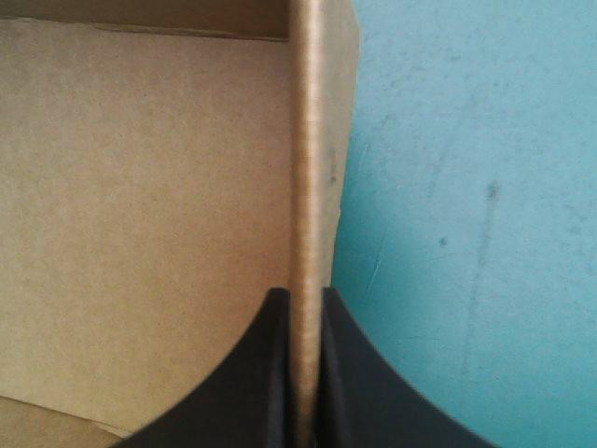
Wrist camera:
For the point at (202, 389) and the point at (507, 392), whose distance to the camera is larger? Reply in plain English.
Looking at the point at (202, 389) and the point at (507, 392), the one further back is the point at (507, 392).
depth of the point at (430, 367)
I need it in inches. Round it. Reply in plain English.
The camera sees the point at (430, 367) at a depth of 10 inches.
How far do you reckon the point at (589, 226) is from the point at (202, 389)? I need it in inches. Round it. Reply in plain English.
The vector from the point at (589, 226) to the point at (202, 389) has a length of 9 inches.
